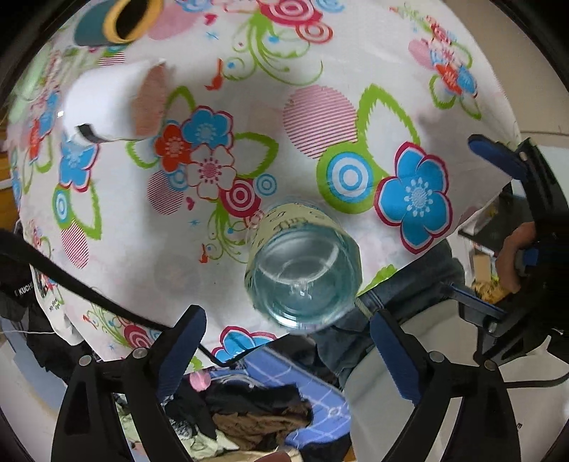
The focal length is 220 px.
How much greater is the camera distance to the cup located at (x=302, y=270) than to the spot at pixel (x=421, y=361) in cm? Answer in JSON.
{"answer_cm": 3.7}
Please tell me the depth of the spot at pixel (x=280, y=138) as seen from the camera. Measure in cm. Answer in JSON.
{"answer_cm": 14.6}
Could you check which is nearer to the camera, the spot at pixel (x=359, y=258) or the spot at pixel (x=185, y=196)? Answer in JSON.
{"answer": "spot at pixel (x=359, y=258)"}
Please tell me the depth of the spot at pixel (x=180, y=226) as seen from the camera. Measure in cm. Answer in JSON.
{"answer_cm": 16.5}
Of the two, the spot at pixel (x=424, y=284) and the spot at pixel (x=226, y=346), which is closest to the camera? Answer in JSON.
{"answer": "spot at pixel (x=226, y=346)"}
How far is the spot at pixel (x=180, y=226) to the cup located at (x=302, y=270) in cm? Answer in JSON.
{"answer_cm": 11.7}
